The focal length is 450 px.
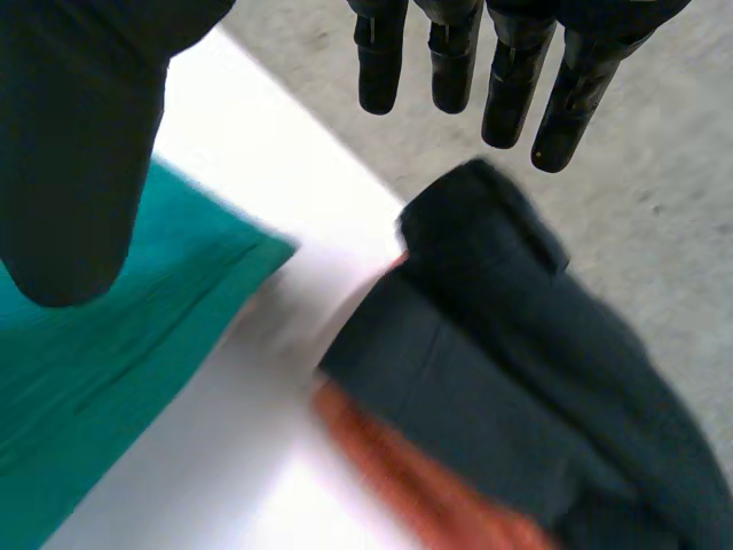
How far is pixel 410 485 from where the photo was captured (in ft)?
0.678

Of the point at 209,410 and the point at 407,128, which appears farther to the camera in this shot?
the point at 407,128

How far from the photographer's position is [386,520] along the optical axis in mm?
205

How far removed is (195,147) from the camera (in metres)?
0.312

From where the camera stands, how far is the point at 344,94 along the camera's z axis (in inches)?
22.16

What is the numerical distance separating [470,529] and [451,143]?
450 millimetres

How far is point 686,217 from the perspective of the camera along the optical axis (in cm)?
52.2

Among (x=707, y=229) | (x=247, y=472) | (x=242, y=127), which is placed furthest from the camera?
(x=707, y=229)

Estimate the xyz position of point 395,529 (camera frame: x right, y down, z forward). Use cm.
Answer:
(1.5, 11.8, 20.4)

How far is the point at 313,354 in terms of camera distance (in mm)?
249

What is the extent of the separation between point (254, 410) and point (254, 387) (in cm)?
1.2

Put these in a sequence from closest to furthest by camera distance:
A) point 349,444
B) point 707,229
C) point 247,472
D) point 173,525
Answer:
point 173,525, point 247,472, point 349,444, point 707,229

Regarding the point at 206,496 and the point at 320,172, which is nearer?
the point at 206,496

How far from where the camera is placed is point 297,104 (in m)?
0.559

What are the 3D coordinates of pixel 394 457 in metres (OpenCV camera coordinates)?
(0.015, 0.086, 0.208)

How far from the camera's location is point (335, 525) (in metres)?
0.185

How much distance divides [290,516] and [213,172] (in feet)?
0.729

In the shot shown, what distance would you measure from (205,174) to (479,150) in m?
0.363

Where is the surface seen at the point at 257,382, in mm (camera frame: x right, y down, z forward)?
(-49, 51, 208)

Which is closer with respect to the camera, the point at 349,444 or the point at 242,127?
the point at 349,444

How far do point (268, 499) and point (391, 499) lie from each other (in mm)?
63

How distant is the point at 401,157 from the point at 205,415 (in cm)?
45.9

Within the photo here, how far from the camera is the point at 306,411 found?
21.6 centimetres
